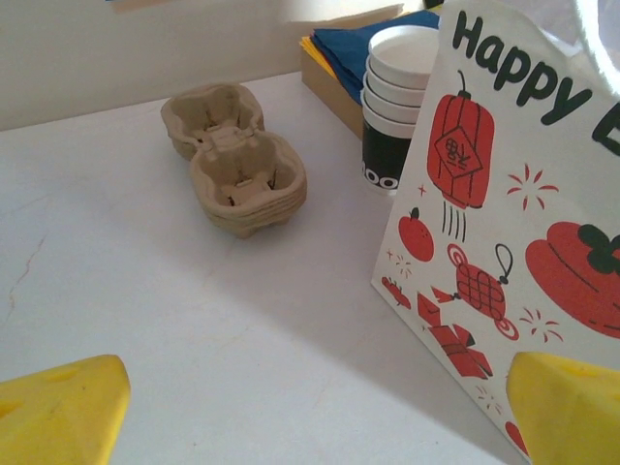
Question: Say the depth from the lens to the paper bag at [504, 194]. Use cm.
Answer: 18.2 centimeters

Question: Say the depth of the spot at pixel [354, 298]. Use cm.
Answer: 36.2 centimeters

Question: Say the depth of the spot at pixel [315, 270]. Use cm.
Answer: 38.2 centimeters

